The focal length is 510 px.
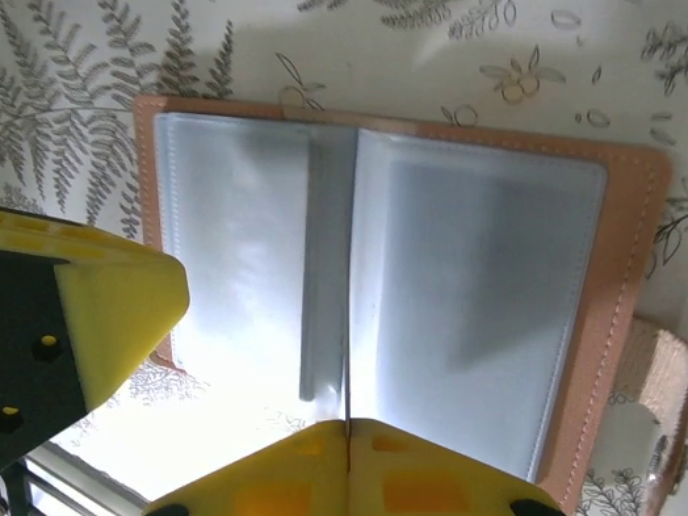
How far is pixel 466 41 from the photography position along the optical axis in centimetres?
12.5

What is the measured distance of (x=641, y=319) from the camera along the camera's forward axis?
0.13 metres

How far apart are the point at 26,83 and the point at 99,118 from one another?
4.1cm

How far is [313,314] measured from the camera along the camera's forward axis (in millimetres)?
158

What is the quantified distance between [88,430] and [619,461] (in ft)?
0.79

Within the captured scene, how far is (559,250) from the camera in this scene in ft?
0.40

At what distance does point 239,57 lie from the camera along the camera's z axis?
155mm

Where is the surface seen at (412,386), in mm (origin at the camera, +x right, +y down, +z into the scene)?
(20, 38, 150)

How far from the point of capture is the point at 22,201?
0.742ft

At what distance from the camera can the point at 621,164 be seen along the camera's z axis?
11.5 cm

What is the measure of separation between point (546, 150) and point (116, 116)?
148 millimetres

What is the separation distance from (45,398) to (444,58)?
123mm

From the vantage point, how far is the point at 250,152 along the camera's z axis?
15.0 cm

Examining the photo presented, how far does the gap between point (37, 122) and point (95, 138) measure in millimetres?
34

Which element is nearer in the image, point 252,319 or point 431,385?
point 431,385

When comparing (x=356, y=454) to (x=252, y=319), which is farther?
(x=252, y=319)

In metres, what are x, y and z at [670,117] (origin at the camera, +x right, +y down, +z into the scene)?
(0.072, -0.031, 0.112)

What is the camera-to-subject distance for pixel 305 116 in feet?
0.49

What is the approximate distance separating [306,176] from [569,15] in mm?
75

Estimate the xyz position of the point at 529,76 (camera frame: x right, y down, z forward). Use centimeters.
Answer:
(4.4, -4.3, 12.2)

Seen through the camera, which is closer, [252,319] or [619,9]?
[619,9]

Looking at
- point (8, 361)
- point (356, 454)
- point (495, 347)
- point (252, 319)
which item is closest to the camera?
point (356, 454)

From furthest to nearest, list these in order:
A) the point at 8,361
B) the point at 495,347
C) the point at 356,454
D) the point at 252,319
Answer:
the point at 252,319
the point at 495,347
the point at 8,361
the point at 356,454
